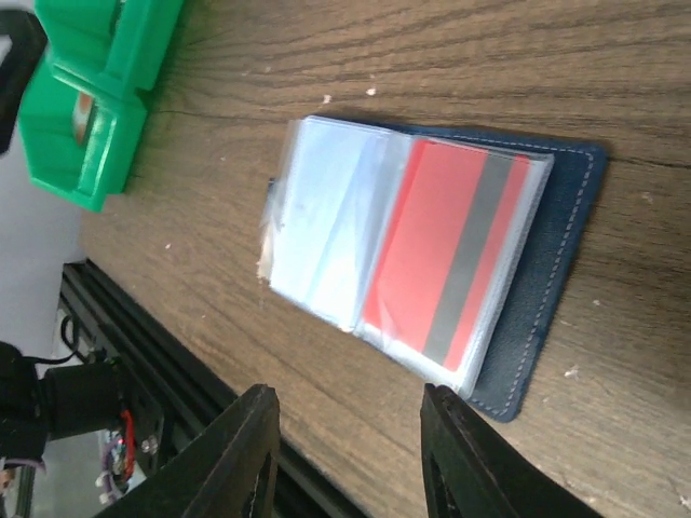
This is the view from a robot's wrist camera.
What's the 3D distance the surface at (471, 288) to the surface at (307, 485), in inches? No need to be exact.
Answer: 6 inches
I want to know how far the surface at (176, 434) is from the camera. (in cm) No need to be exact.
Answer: 34 centimeters
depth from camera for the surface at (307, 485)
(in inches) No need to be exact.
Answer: 9 inches
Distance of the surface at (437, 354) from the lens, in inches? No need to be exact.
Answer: 7 inches
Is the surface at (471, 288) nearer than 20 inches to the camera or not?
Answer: yes
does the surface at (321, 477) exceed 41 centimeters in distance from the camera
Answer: no
